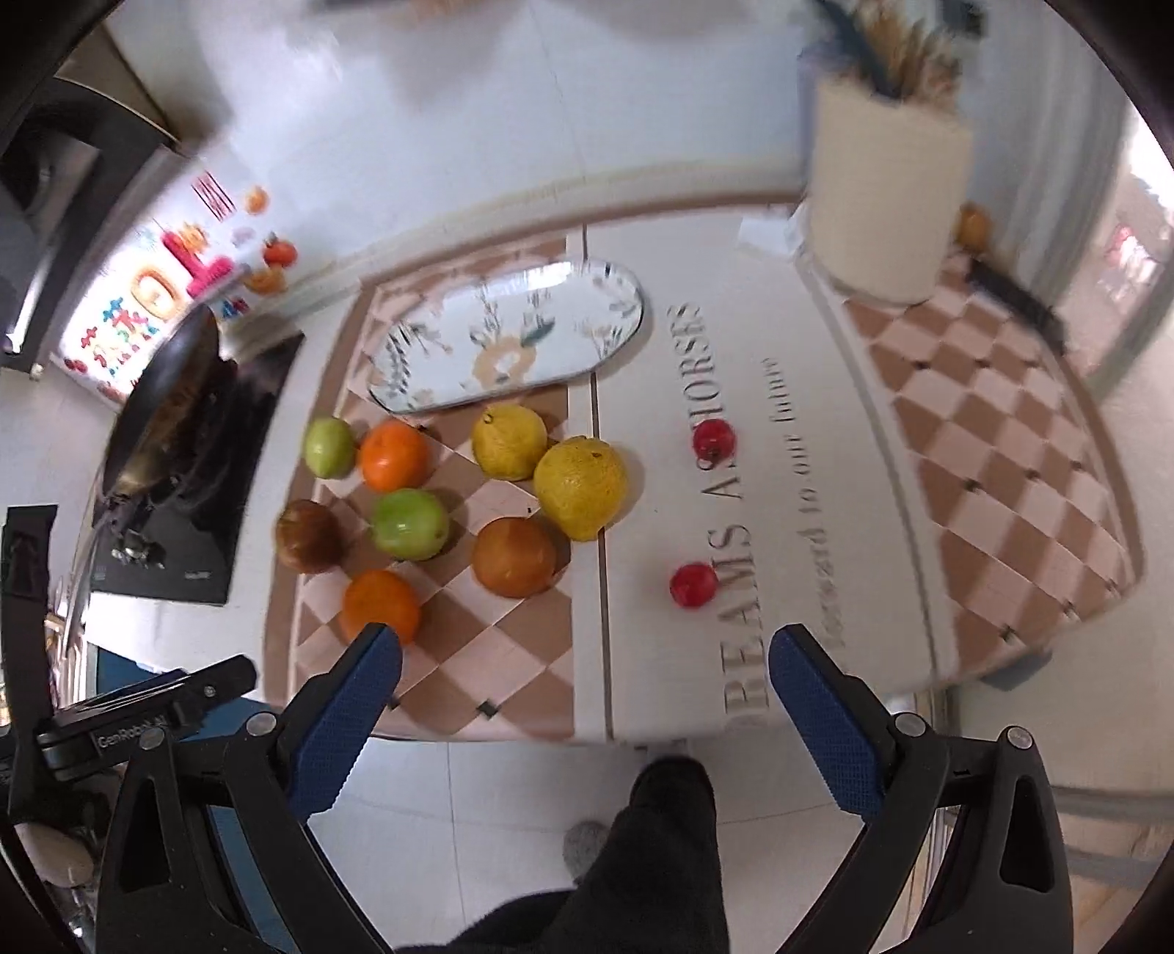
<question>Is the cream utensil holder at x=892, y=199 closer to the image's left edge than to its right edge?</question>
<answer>no</answer>
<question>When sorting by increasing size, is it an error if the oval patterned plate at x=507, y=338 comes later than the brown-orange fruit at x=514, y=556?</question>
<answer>no</answer>
